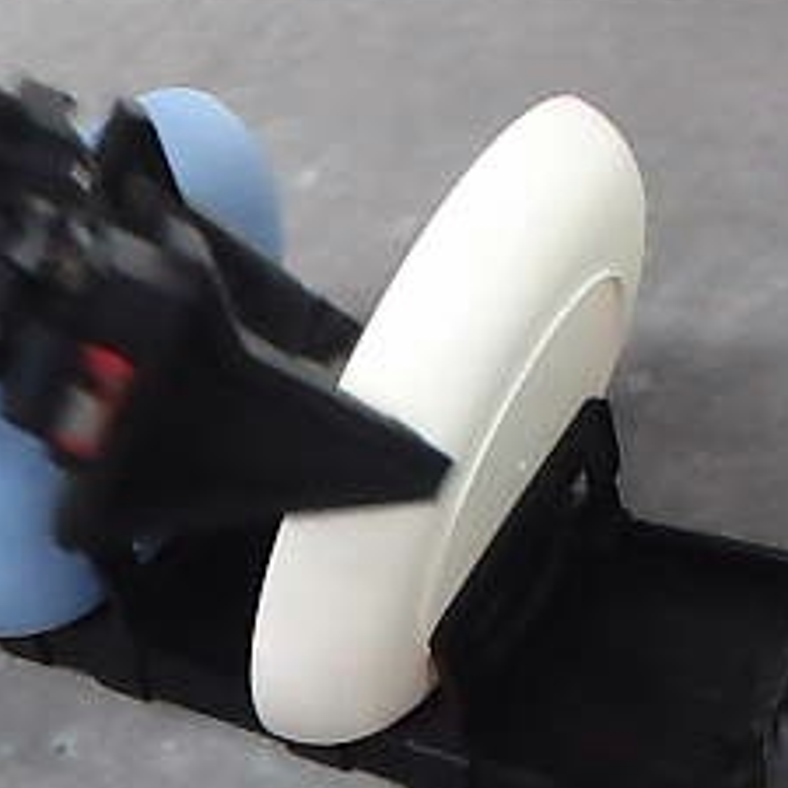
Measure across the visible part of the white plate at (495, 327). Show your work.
Actual size ≈ 17.7 cm
Opposite edges: (270, 729), (614, 131)
Size in the image = √((614 − 270)² + (729 − 131)²) = 690 px
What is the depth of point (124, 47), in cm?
97.9
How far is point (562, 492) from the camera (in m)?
0.488
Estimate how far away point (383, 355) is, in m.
0.360
